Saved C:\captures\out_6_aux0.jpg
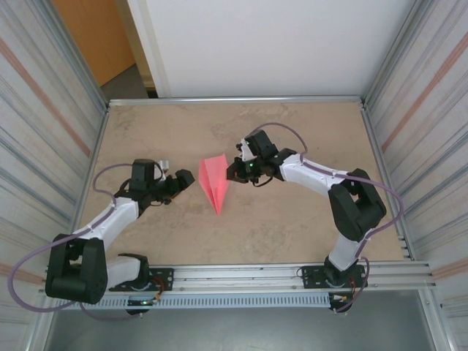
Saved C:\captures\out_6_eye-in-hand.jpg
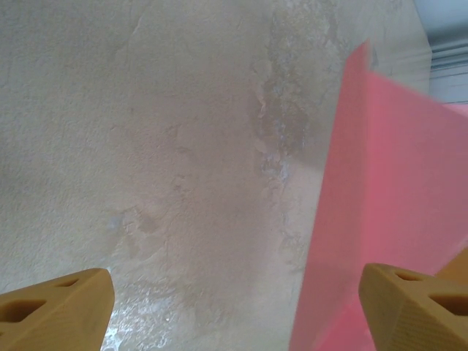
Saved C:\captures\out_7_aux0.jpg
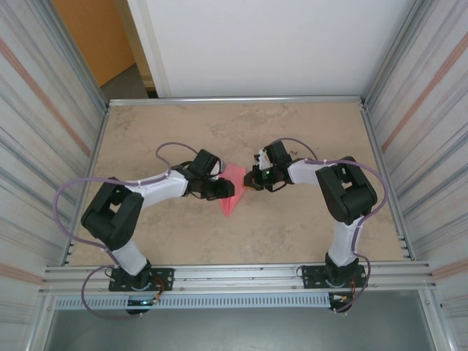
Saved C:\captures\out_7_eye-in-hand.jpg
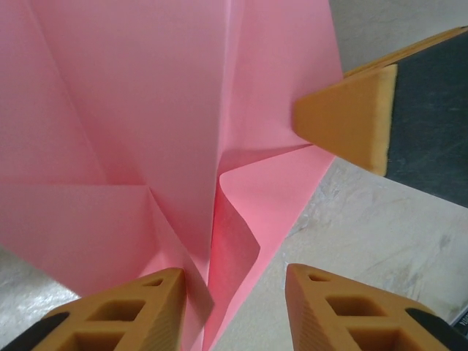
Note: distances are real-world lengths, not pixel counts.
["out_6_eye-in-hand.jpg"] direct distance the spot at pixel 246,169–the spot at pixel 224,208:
37mm
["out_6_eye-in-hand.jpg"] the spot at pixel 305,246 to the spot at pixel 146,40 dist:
242mm
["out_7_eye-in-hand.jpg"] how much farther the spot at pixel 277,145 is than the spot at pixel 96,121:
24mm
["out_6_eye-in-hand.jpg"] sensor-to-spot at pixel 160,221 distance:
171mm
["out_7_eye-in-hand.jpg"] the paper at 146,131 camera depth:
97mm
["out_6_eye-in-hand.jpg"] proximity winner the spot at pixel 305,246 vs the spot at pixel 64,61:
the spot at pixel 64,61
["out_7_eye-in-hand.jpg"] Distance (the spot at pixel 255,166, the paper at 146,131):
46mm
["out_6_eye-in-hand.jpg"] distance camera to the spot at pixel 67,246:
135mm
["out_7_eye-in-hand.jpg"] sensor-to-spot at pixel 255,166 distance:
118mm
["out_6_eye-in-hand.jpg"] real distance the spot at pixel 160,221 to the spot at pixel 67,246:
51mm
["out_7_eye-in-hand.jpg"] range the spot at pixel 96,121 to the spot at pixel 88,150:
11mm
